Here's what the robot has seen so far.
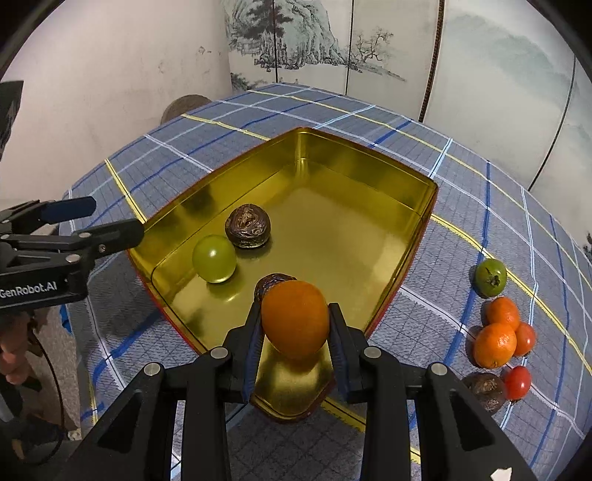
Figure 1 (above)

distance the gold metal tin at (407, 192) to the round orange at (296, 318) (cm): 19.5
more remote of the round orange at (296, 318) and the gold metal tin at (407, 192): gold metal tin
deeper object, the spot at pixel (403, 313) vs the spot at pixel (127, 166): spot at pixel (127, 166)
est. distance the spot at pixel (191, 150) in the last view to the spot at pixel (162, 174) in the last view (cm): 6.9
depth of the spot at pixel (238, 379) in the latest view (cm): 6.6
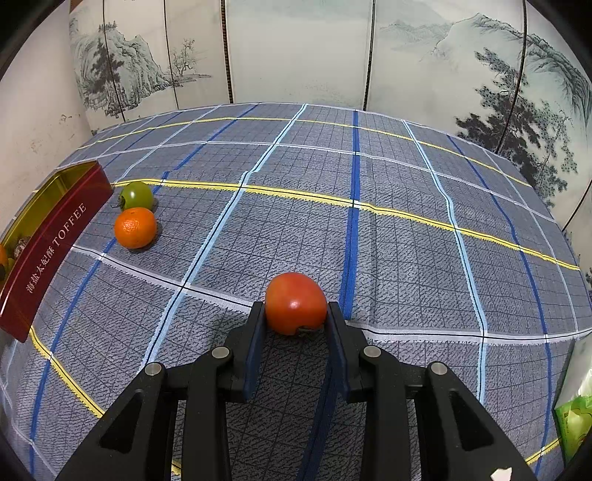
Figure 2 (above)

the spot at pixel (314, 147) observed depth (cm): 26.3
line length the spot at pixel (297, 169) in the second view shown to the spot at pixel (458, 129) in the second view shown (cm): 68.1
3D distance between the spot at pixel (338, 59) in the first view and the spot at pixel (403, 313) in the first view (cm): 121.3
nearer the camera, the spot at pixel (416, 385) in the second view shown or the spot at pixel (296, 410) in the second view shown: spot at pixel (416, 385) in the second view shown
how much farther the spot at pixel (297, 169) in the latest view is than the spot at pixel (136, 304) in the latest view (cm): 9.9
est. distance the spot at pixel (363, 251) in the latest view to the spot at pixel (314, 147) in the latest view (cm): 16.8
